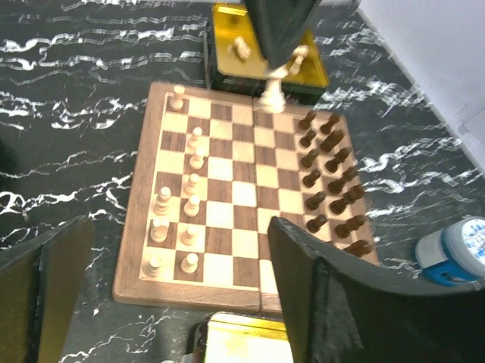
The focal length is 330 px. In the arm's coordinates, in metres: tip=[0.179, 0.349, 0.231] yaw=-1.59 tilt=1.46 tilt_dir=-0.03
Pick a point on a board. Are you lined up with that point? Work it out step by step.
Board: at (251, 189)
Where the gripper would land, going straight down: (151, 319)
Offset right in the image ~ 0.107 m
Offset up in the image ~ 0.143 m
Image right, in the arm's axes = (cos(yaw), sin(yaw)) = (cos(-1.59), sin(-1.59)) = (-0.019, -1.000)
Image up, in the arm's axes = (-sin(yaw), cos(yaw)) = (1.000, -0.019)
Move = offset right * image right + offset up * image up = 0.107 * (-0.019, -1.000) + 0.143 * (1.000, -0.019) = (0.141, -0.110) m
Target = tip + move = (0.179, 0.349) + (0.141, -0.110) = (0.320, 0.239) m
Distance to move = sqrt(0.141**2 + (-0.110)**2) = 0.179 m
Lined up (within 0.02 m)? 0.179 >= 0.02, so no
